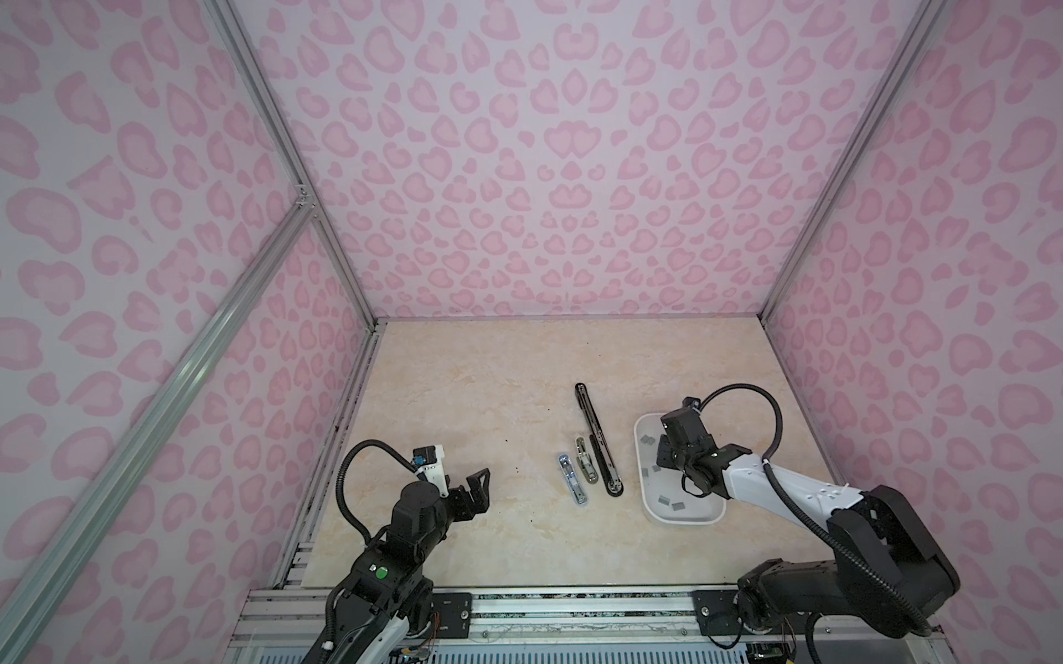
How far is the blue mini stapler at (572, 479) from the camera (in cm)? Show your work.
Real size ~ 11.7 cm
Edges: (561, 453), (582, 505)
Apparent size = sqrt((582 - 561)**2 + (505 - 453)**2) = 56 px
Focal length ~ 410 px
Distance = focal length * real size / apparent size = 410 * 11.7 / 56 = 85.7 cm
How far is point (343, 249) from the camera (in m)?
1.077
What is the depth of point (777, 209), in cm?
100.8
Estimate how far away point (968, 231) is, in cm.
68.1
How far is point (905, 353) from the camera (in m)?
0.806
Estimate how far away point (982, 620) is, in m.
0.663
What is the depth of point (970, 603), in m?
0.684
